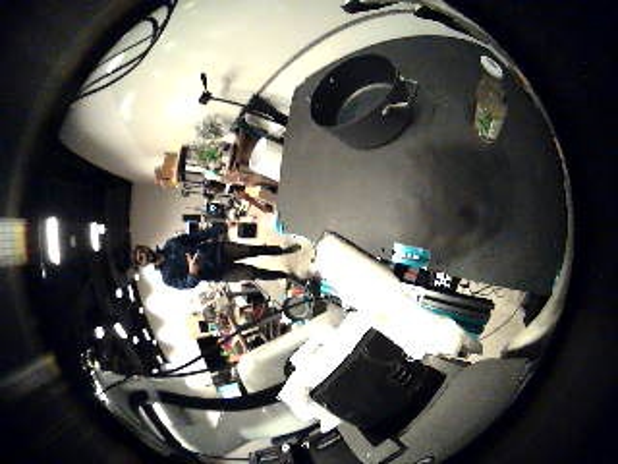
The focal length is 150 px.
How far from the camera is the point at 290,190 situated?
2.127 feet

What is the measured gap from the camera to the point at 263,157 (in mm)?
1046

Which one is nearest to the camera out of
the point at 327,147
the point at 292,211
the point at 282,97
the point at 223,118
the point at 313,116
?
the point at 313,116

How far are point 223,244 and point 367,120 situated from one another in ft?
5.379

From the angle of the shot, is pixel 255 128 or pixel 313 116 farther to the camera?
pixel 255 128

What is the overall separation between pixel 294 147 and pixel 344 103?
301mm

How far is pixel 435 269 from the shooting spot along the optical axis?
0.262 meters

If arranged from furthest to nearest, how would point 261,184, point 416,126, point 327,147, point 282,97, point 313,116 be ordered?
point 261,184, point 282,97, point 327,147, point 313,116, point 416,126

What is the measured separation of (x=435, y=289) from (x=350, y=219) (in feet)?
1.073

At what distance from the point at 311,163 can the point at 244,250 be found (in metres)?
1.378

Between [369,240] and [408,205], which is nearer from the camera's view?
[408,205]

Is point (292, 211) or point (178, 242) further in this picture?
point (178, 242)

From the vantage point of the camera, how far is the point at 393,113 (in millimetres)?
243

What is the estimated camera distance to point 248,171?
1.233 meters

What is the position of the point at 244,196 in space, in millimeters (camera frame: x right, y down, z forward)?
(-943, -480, 2084)

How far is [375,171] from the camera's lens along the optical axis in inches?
14.83

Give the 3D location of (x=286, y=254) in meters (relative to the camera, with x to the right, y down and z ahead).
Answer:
(-0.302, 0.367, 2.106)

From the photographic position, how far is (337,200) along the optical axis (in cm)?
47.2

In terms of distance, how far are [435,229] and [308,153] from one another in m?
0.522

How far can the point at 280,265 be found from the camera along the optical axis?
2219 mm

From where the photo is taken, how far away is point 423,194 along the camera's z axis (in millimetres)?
288

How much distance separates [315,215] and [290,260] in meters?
1.621

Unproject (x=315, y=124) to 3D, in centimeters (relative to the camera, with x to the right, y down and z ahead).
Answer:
(2.1, -27.5, 34.4)
